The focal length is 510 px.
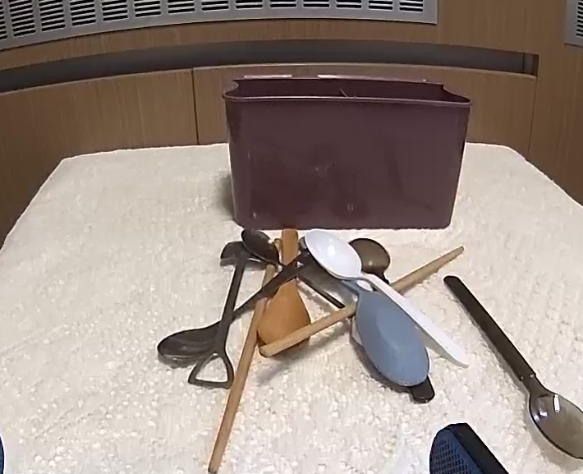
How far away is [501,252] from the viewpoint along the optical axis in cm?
37.2

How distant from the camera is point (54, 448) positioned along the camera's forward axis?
201mm

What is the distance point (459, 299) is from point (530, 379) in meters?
0.080

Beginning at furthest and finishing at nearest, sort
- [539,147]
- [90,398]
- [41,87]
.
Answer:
[539,147] > [41,87] > [90,398]

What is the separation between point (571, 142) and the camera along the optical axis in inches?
24.96

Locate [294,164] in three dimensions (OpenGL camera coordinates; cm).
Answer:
(0.3, 5.3, -36.9)

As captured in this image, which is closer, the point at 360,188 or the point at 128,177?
the point at 360,188

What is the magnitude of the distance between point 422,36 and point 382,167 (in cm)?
27.6

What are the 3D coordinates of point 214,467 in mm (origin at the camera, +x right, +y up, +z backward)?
(-31, -98, -197)

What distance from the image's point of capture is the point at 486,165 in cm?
54.1

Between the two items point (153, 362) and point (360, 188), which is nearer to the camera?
point (153, 362)

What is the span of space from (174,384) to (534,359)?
0.204m

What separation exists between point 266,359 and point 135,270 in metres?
0.128

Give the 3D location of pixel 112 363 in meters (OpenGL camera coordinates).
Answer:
(-0.097, -0.069, -0.256)

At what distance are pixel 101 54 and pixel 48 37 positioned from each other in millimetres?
69

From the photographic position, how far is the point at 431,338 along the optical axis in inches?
10.74

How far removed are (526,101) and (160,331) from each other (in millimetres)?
557

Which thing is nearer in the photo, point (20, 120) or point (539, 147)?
point (20, 120)

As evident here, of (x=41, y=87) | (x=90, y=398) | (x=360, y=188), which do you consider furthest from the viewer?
(x=41, y=87)

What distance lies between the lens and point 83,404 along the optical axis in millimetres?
228

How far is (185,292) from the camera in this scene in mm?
318

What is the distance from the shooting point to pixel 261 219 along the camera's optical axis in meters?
0.389

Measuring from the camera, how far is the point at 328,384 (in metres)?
0.248
